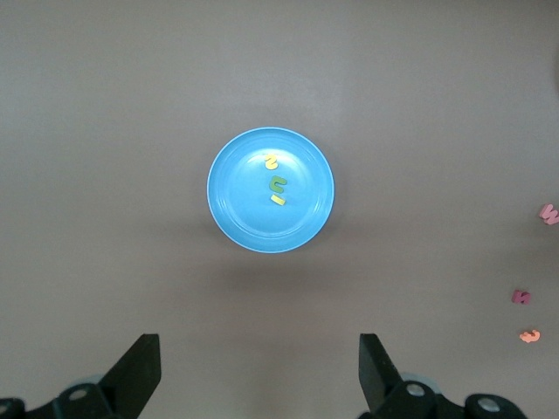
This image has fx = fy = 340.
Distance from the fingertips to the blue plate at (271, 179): 39.2 centimeters.
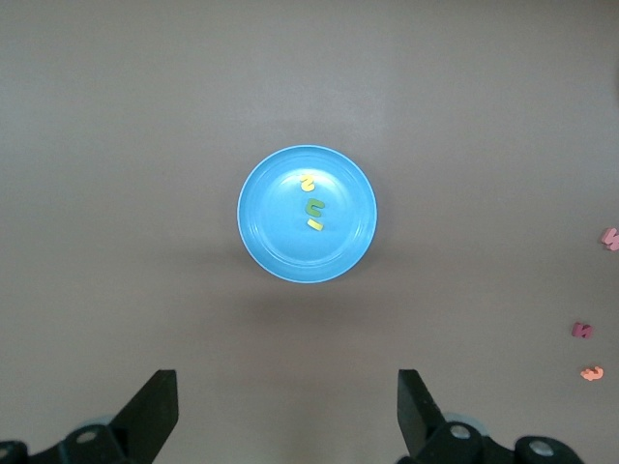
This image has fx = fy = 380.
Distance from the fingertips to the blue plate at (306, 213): 39.4 centimeters.
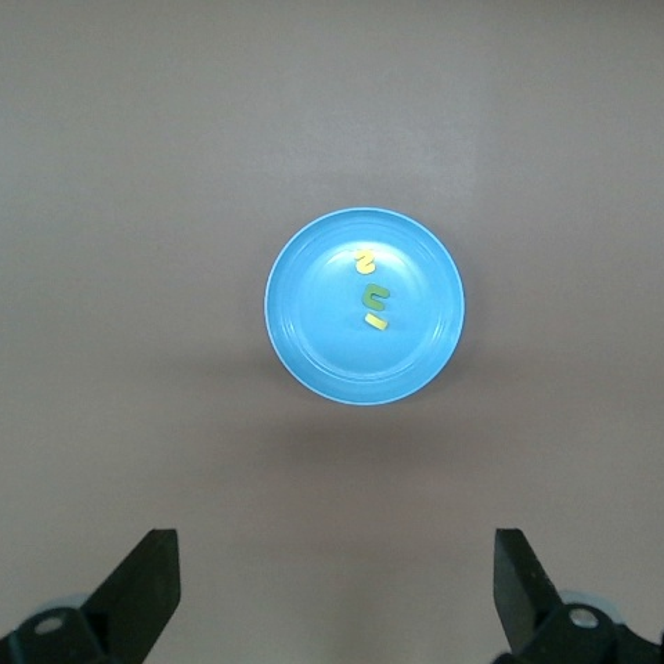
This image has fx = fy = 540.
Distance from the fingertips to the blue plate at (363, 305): 39.4 centimeters.
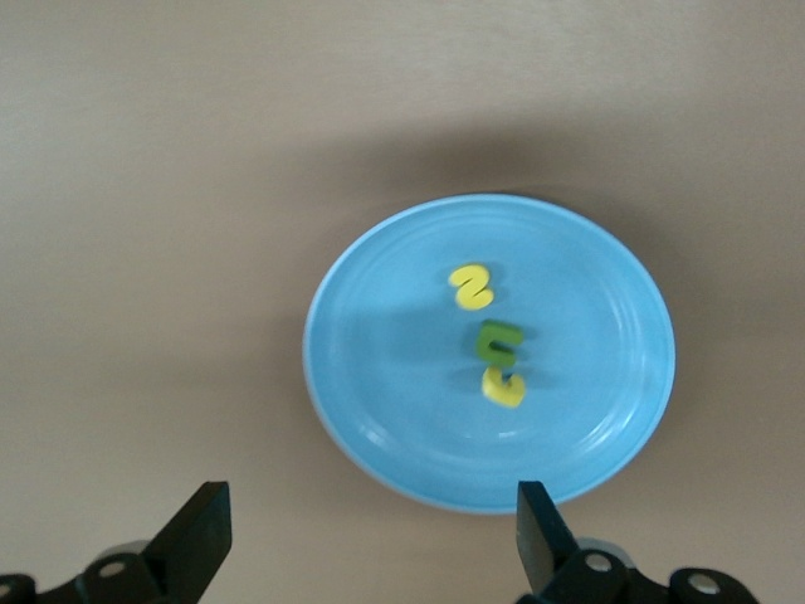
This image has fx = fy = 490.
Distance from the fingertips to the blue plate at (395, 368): 12.4 centimeters.
